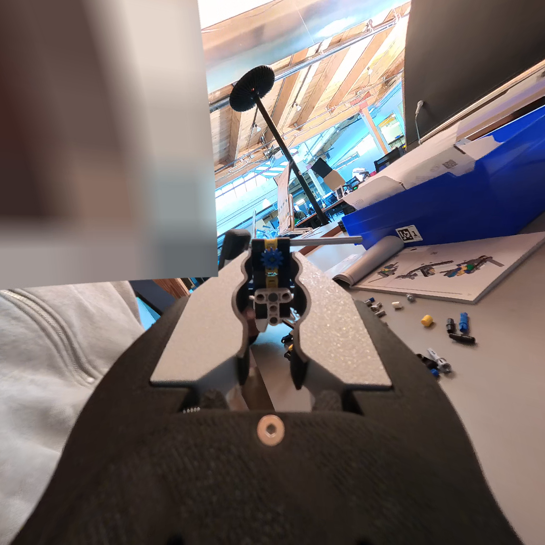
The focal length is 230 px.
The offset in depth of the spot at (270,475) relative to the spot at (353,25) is -273.4 cm.
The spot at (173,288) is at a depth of 198.3 cm.
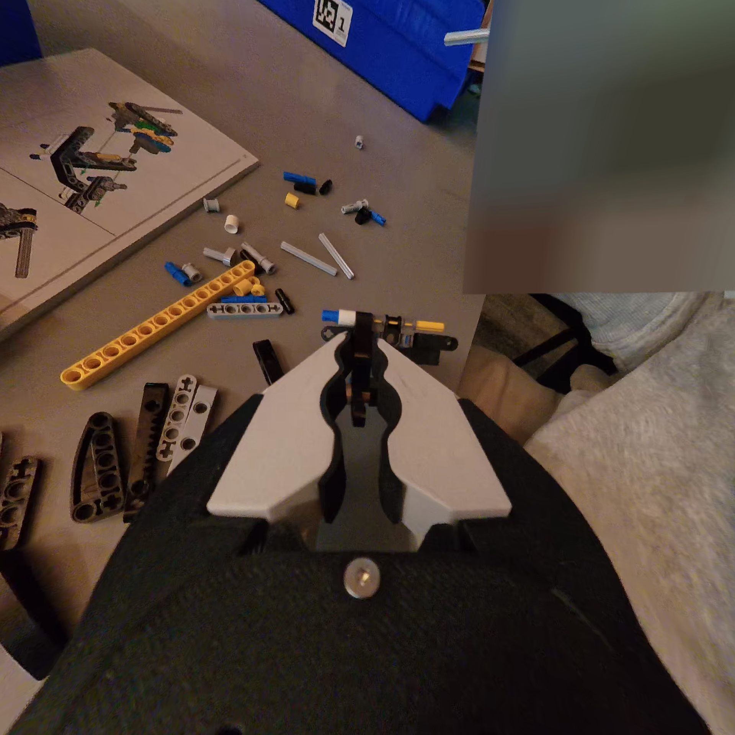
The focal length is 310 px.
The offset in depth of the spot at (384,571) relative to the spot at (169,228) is -12.7 cm.
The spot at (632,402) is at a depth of 22.8 cm.
